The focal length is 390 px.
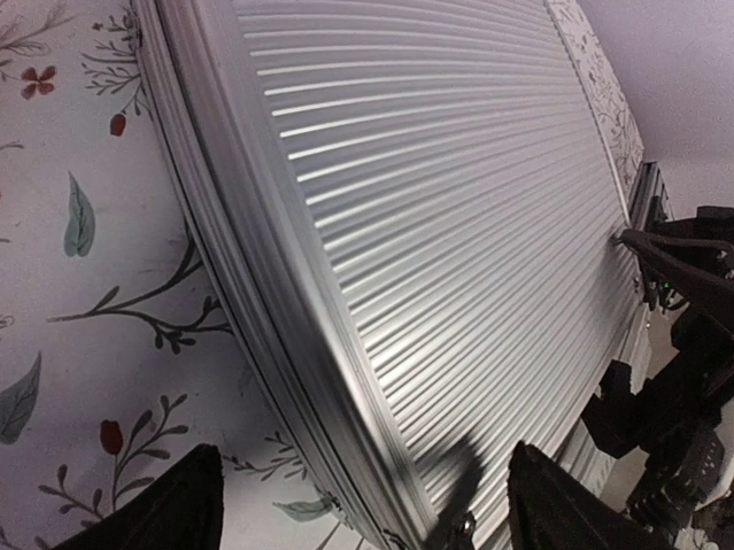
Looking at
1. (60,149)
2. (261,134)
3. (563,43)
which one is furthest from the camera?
(563,43)

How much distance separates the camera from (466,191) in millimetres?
104

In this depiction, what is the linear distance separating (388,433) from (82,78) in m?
0.143

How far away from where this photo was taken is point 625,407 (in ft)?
0.670

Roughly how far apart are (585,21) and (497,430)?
0.584 metres

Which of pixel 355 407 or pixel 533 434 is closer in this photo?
pixel 355 407

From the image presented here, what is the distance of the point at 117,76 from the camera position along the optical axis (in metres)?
0.104

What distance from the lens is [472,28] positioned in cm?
12.0

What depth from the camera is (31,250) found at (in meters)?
0.087

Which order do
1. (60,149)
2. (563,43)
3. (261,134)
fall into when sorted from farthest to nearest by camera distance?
(563,43) → (60,149) → (261,134)

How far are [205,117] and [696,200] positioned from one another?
780 millimetres

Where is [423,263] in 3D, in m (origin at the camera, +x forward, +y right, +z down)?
(0.091, 0.013, -0.003)

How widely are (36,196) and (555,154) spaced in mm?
188

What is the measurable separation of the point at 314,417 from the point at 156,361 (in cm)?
5.8

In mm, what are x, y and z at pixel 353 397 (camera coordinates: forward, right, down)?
(73, -3, 24)

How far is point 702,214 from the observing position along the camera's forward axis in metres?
0.357

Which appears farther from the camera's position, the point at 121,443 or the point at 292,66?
the point at 121,443

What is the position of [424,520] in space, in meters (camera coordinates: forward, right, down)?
(0.082, 0.014, 0.060)

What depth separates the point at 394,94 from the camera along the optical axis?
9.2cm

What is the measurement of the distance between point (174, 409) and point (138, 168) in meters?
0.078

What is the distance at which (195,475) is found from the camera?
0.078 metres

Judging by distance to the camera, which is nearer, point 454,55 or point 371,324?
point 371,324

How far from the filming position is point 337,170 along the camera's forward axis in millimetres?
80
